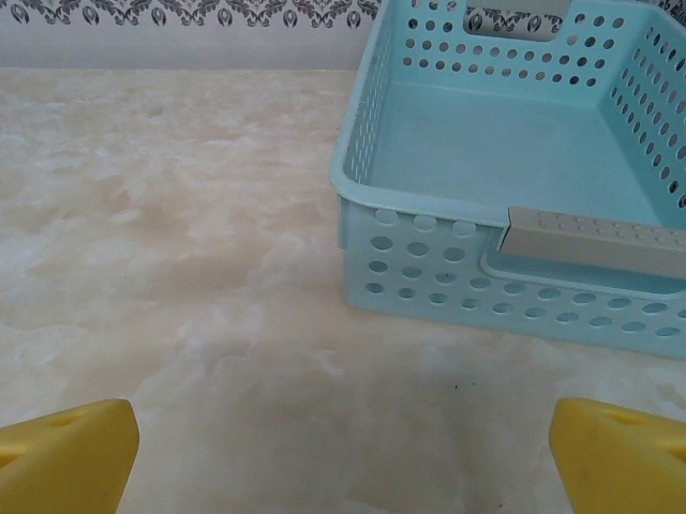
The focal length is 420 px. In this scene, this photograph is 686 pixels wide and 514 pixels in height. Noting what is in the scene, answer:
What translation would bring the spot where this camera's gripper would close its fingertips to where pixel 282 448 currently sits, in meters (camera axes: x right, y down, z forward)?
(-0.025, 0.040, 0.076)

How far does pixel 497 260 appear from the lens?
0.163 metres

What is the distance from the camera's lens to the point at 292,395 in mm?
185

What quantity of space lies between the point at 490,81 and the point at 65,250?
357 millimetres

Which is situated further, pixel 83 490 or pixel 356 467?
pixel 356 467

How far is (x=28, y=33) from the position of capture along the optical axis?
1.250 ft

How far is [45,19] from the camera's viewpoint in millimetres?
375

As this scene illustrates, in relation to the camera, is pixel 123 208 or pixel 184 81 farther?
pixel 184 81

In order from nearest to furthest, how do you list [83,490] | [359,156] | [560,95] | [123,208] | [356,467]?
[83,490]
[356,467]
[359,156]
[123,208]
[560,95]

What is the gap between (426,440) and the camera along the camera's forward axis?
0.570ft

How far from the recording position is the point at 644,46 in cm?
32.0

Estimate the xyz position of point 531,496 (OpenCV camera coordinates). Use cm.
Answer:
(7.2, 9.1, 16.1)

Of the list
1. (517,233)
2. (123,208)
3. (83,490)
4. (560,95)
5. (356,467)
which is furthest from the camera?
(560,95)

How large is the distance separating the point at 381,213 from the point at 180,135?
0.232 meters

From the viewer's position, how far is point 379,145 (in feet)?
1.040

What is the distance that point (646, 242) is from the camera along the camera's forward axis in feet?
0.449

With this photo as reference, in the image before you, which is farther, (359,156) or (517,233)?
(359,156)

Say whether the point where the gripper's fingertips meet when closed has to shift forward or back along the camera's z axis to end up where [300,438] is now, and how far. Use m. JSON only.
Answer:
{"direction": "forward", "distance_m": 0.079}

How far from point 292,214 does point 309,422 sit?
0.132 metres

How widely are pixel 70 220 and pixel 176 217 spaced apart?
6.3 cm

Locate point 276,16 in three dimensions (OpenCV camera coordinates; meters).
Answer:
(-0.063, -0.228, 0.389)

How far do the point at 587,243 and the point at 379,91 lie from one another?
0.658ft

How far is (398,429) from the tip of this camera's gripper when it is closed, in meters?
0.093

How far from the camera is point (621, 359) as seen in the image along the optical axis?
203mm

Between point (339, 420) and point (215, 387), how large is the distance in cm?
5.6

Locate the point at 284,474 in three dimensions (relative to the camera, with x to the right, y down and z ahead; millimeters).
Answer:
(-23, 83, 163)

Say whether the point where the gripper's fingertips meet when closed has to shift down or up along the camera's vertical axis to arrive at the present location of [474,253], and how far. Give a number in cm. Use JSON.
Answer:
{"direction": "up", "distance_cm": 3.8}
